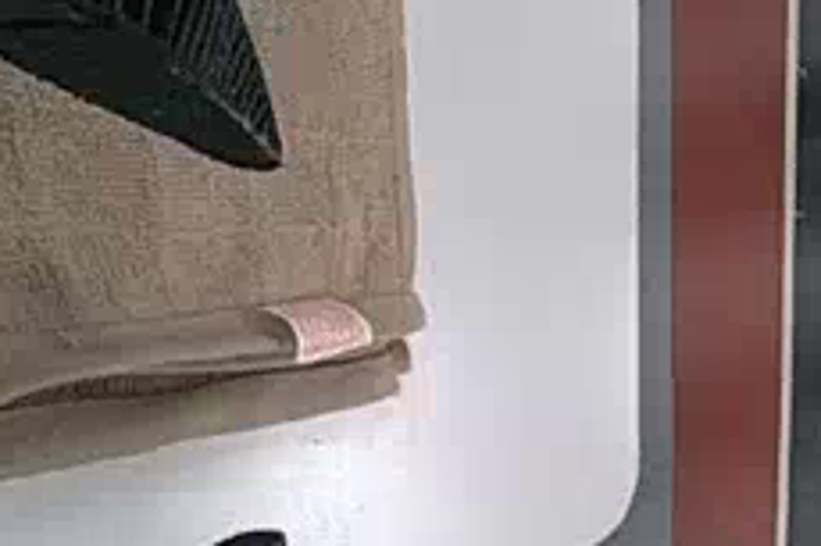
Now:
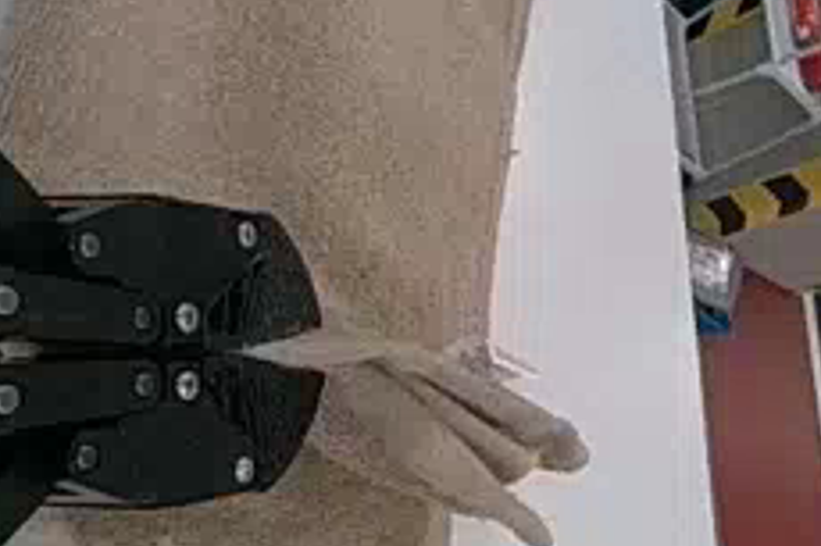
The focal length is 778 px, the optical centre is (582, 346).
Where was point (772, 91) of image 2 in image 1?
out of view
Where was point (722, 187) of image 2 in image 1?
out of view
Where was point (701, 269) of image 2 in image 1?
out of view
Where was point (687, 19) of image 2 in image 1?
out of view
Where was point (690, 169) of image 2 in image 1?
out of view
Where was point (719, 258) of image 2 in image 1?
out of view
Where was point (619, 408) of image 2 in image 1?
out of view
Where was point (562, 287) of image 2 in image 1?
out of view
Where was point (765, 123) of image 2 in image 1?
out of view
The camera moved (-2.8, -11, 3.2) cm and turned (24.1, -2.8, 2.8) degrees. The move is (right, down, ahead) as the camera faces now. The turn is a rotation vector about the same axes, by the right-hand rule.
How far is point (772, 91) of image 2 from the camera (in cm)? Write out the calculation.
In image 1: out of view, so can't triangulate
Depth by eye ~ 216.7 cm
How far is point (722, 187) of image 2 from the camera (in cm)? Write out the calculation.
In image 1: out of view, so can't triangulate
Depth by eye ~ 225.6 cm
